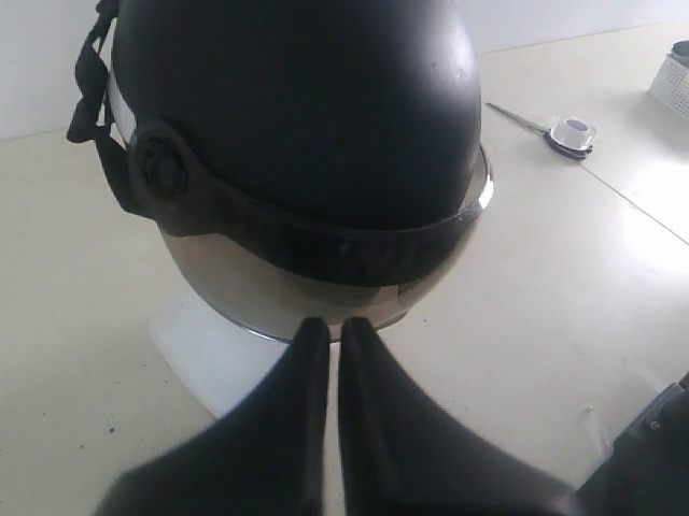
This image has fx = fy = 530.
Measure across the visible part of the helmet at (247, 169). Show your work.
True size: about 22.5 cm
Edges: (104, 169), (489, 169)
Apparent size = 489 - 104 = 385 px
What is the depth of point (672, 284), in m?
0.75
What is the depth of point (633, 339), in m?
0.67
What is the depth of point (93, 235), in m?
0.61
